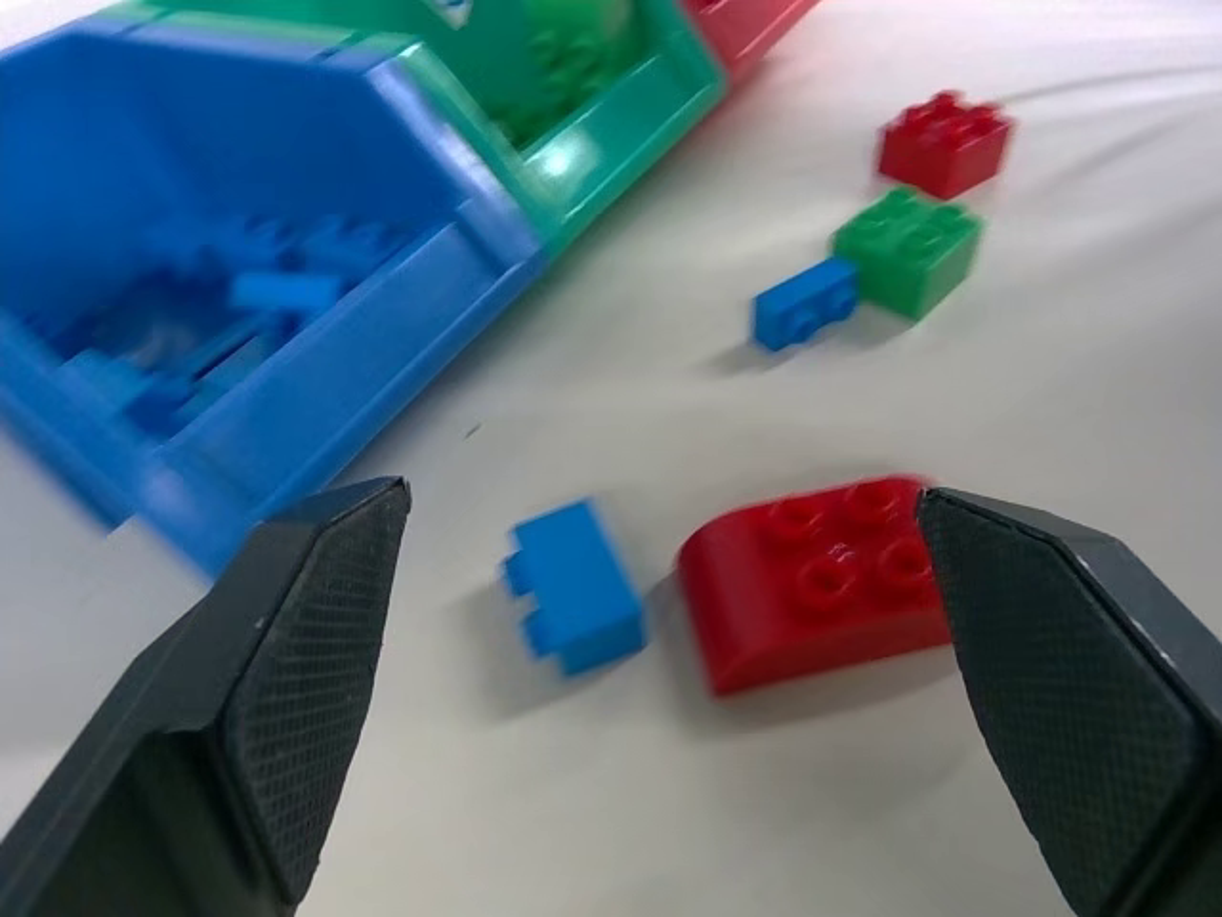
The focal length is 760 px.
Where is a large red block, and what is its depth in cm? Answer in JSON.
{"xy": [821, 575], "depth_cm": 14.2}
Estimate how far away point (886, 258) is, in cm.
21.2
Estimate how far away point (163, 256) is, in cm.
25.2
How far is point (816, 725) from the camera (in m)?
0.138
